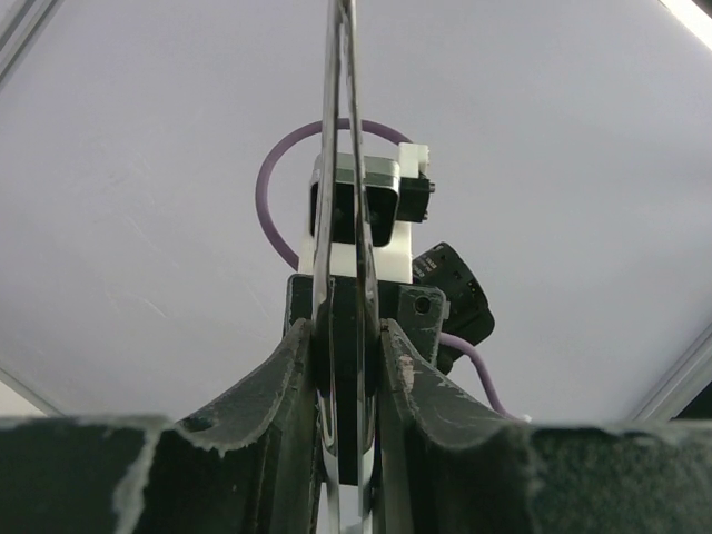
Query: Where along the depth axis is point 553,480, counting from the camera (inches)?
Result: 1.3 inches.
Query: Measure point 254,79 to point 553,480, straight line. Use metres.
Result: 0.697 metres.
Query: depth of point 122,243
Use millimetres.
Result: 679 millimetres.
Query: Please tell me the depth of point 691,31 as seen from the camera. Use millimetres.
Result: 638 millimetres.
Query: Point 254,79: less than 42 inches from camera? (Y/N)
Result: Y.
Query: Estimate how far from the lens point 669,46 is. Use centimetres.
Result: 64.0 centimetres.
